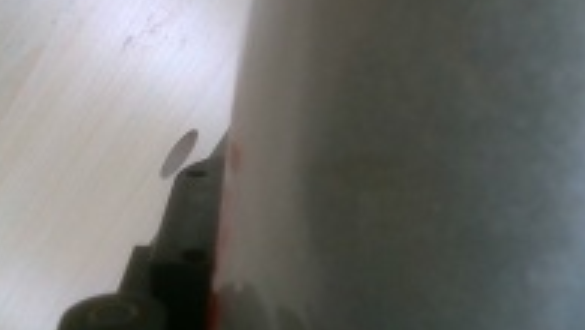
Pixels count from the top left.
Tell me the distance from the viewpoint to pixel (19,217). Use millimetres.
370 mm
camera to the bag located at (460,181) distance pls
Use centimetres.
5.6 cm
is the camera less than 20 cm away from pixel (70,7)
no
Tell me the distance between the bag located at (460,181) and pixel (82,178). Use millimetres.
390 mm
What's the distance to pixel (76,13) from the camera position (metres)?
0.294 m
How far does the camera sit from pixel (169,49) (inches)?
16.1 in
